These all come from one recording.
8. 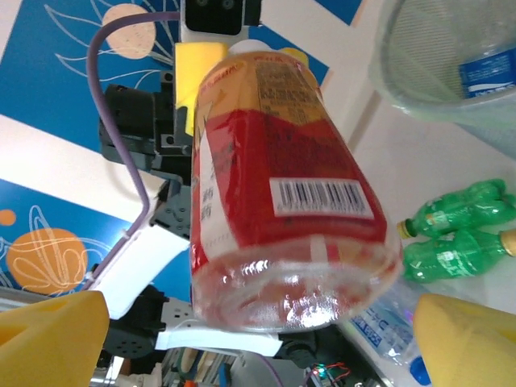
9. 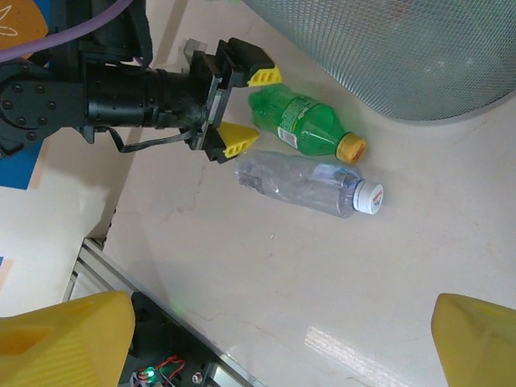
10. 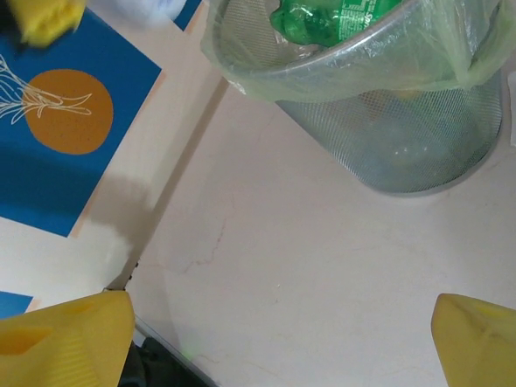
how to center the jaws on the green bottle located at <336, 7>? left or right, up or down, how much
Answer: Right by 4.3 cm; up by 7.8 cm
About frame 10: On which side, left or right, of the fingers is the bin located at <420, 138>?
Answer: Right
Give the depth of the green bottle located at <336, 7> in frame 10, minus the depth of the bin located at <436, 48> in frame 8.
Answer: -7.1 cm
